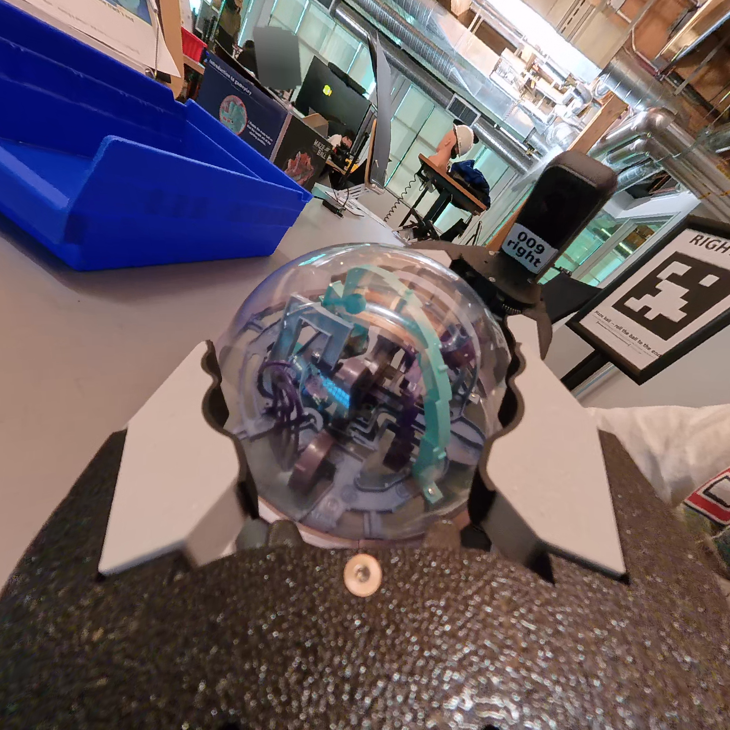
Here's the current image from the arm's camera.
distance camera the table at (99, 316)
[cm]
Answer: 20.7cm
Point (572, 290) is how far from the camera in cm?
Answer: 123.7cm
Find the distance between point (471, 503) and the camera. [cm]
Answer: 7.7cm
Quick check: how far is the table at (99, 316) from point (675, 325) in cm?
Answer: 88.5cm
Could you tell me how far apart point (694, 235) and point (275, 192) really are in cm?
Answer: 83.8cm
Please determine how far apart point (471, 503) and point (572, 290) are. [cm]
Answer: 145.4cm
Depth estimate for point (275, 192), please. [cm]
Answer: 33.9cm
